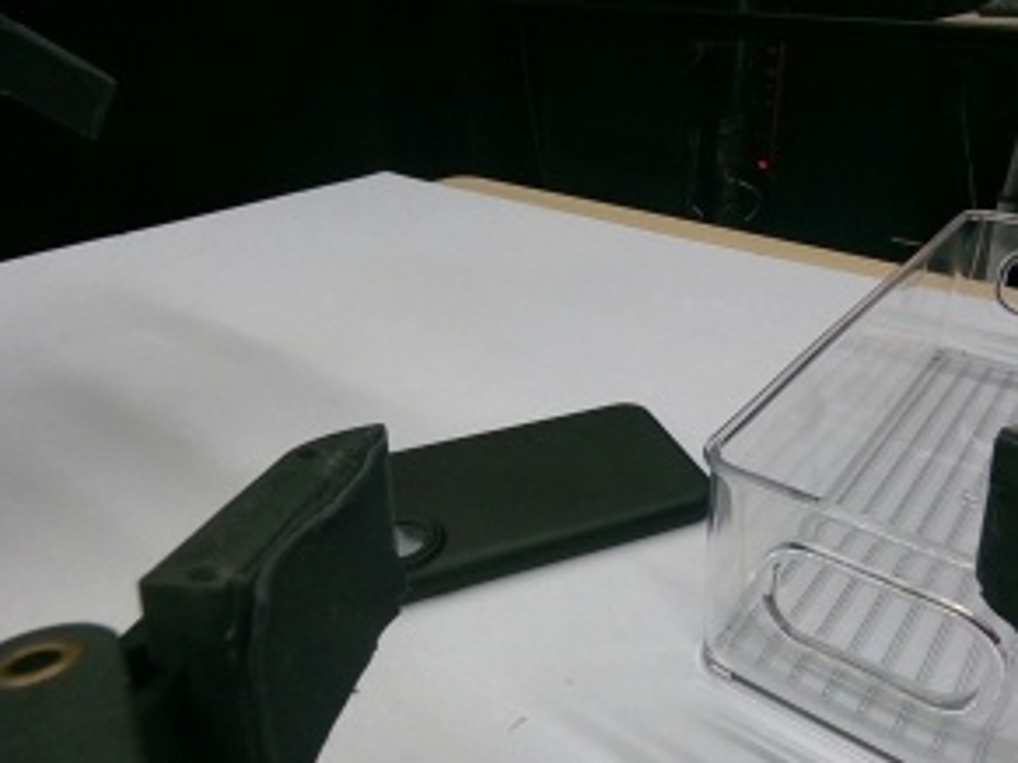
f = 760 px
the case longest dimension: 10.5 cm
